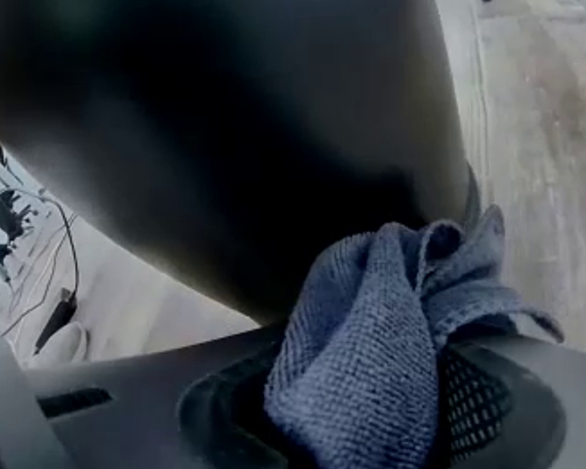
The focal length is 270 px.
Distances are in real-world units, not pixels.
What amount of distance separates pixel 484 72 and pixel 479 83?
0.085 ft

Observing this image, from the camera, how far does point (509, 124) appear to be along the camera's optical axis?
17.4 cm

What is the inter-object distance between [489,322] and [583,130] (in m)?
0.209

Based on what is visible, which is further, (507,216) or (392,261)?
(507,216)

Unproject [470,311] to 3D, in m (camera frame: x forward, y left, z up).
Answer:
(0.072, -0.053, -0.026)

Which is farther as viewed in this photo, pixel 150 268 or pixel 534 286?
pixel 150 268

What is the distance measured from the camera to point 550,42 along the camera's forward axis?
0.184m

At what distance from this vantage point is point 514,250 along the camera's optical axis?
0.132 metres

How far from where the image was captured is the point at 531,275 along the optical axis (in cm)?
12.0

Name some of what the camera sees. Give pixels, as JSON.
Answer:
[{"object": "cloth", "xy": [364, 385]}]

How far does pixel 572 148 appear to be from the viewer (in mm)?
128

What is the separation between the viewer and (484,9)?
306mm

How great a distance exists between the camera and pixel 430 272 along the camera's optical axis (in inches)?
3.48

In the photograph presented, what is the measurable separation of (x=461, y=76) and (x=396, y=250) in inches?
11.41

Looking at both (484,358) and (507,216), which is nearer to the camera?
(484,358)

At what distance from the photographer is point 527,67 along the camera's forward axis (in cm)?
18.9

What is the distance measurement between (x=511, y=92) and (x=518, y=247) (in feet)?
0.592

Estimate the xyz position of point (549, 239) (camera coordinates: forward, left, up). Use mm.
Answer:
(120, -153, -11)
